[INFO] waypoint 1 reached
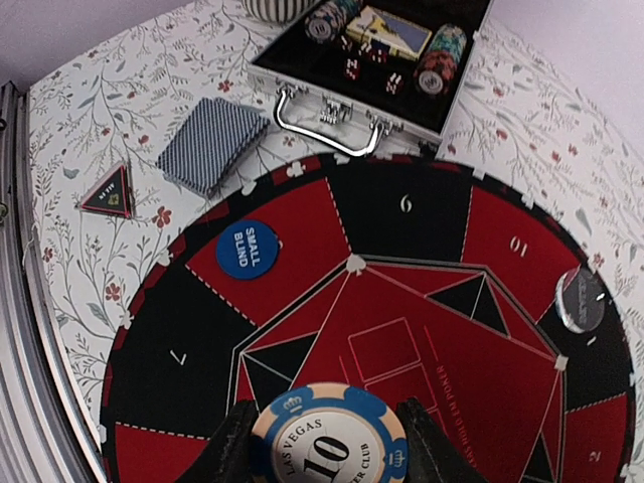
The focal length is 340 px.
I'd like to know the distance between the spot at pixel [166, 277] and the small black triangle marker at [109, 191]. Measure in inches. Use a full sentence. The small black triangle marker at [109, 191] lies at a distance from the spot at pixel [166, 277] of about 4.3 inches.
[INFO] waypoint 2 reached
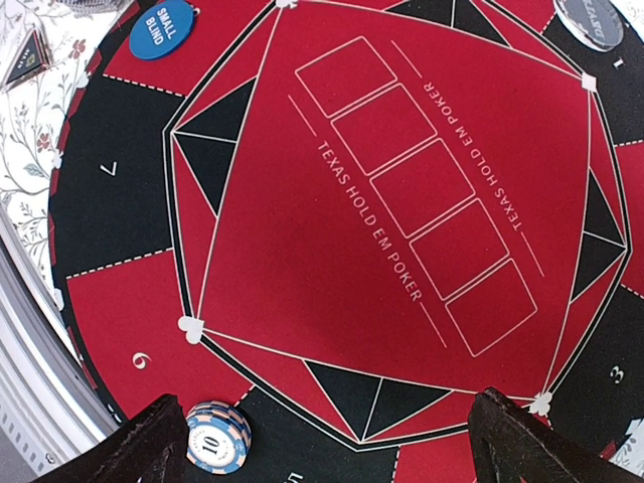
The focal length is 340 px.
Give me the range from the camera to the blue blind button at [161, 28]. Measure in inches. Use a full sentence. The estimated depth of the blue blind button at [161, 28] from the camera is 7.0 inches.
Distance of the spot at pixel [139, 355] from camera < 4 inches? No
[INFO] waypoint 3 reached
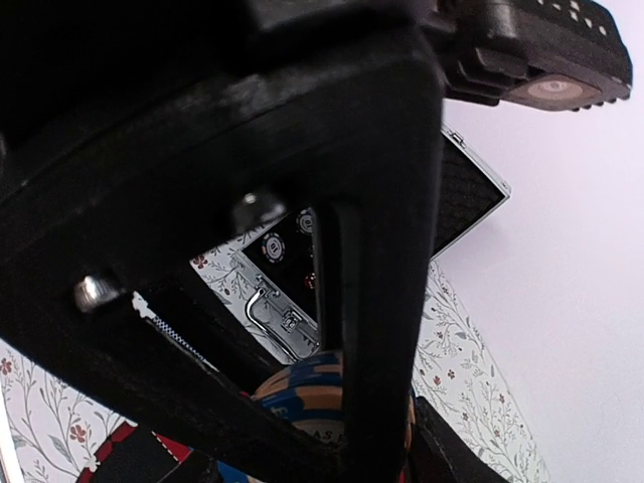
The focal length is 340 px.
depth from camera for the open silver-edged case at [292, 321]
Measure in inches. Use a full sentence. The range from the camera to the open silver-edged case at [292, 321] is 15.8 inches.
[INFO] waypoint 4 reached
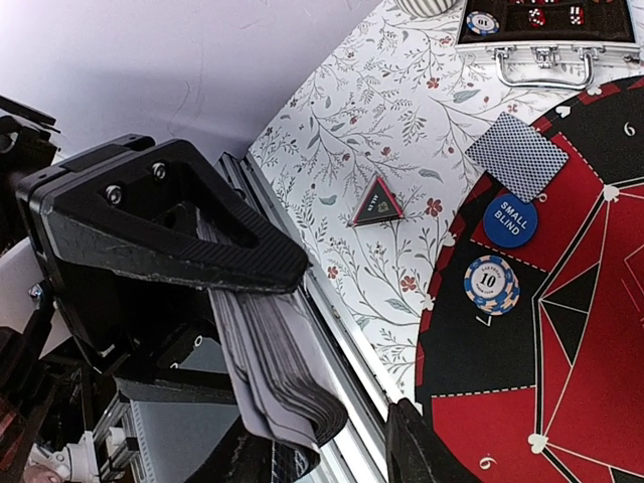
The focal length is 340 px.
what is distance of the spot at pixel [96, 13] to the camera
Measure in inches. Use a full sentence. Looking through the camera, the spot at pixel [96, 13] is about 14.4 inches away.
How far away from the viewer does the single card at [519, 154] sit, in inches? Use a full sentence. The range from the camera to the single card at [519, 154] is 10.7 inches.
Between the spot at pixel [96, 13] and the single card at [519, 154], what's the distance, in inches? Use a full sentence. In the real scene, the spot at pixel [96, 13] and the single card at [519, 154] are separated by 23.5 inches, point to point.
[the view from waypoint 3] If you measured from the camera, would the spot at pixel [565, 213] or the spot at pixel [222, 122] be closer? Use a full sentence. Checking the spot at pixel [565, 213] against the spot at pixel [222, 122], the one with less depth is the spot at pixel [222, 122].
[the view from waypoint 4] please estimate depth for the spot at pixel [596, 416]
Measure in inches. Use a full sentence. From where the picture was taken, the spot at pixel [596, 416] is about 6.7 inches away.
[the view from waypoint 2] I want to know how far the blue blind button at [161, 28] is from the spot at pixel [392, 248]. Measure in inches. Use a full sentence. Taking depth into account, the blue blind button at [161, 28] and the spot at pixel [392, 248] are 7.9 inches apart.
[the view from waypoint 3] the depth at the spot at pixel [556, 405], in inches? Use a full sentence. The spot at pixel [556, 405] is at a depth of 18.8 inches.
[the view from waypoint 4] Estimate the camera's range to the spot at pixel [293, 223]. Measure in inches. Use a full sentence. The distance between the lens and the spot at pixel [293, 223] is 17.3 inches.
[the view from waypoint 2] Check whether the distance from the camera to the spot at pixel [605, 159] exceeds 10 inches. No
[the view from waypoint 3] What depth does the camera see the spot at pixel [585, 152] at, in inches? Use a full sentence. The spot at pixel [585, 152] sits 16.7 inches from the camera.
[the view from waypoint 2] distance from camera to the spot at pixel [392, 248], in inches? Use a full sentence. Along the camera's viewing axis, the spot at pixel [392, 248] is 6.6 inches out.
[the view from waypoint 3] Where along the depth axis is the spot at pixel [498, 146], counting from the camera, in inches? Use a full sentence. The range from the camera to the spot at pixel [498, 146] is 21.3 inches.
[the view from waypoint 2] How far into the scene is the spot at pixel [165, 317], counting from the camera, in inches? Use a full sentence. Looking through the camera, the spot at pixel [165, 317] is about 6.9 inches away.
